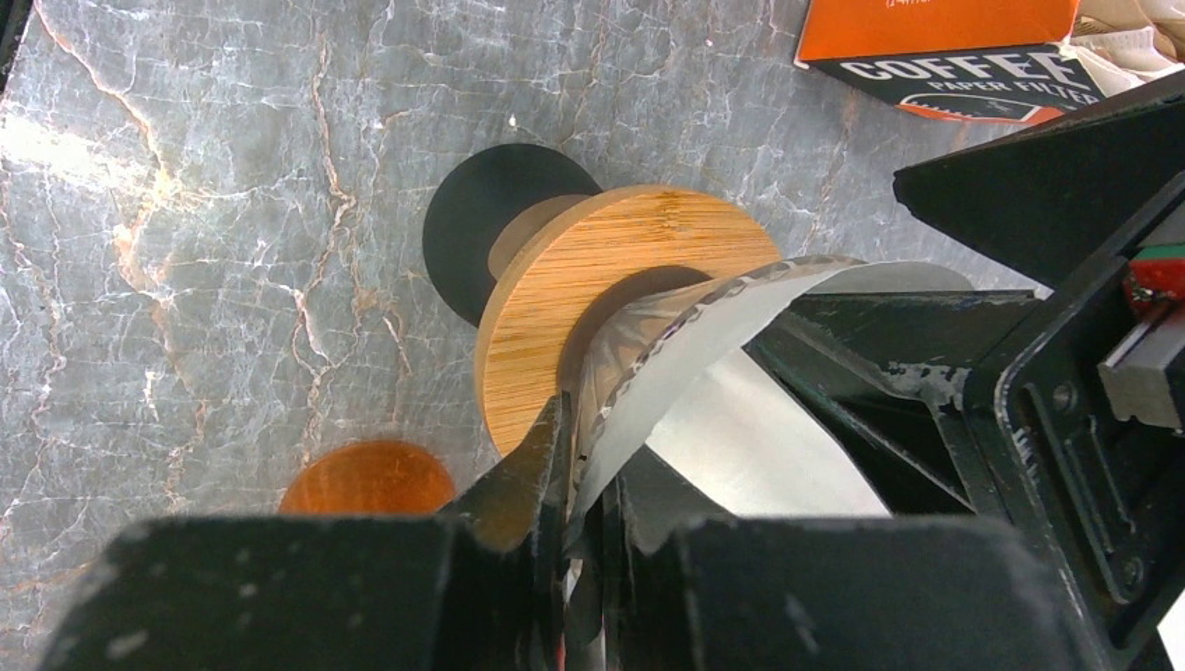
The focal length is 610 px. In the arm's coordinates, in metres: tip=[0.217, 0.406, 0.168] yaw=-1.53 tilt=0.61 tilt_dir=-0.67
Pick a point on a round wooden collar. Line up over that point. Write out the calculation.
Round wooden collar: pixel (639, 229)
Spot straight below the gripper: (560, 378)
Gap right in the picture: about 0.023 m
Gap up in the picture: about 0.038 m
Picture right, in the arm's axes = (cos(yaw), sin(yaw)) = (cos(-1.53), sin(-1.53)) = (0.041, -0.999)
Picture up, in the arm's axes = (-sin(yaw), cos(yaw)) = (0.999, 0.041)
Move = gap right * picture right + gap up * picture up = 0.023 * (0.041, -0.999) + 0.038 * (0.999, 0.041) = (0.039, -0.021) m
New position = tip + move = (0.217, 0.406) + (0.039, -0.021) = (0.256, 0.385) m
Distance to move = sqrt(0.039^2 + (-0.021)^2) = 0.044 m
Lined up to begin with (within 0.02 m)? 0.044 >= 0.02, so no
